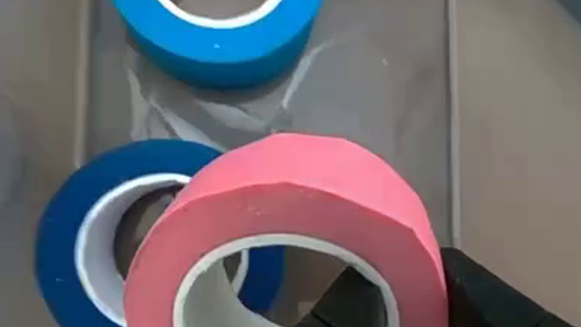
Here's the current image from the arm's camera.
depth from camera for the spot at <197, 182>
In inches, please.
Roughly 3.6 in.
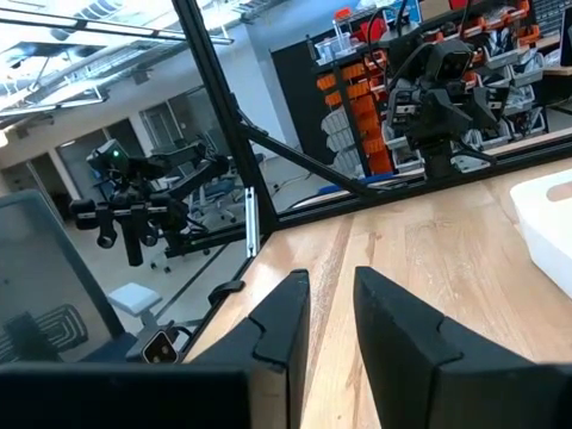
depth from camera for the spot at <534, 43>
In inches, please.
Roughly 79.5 in.
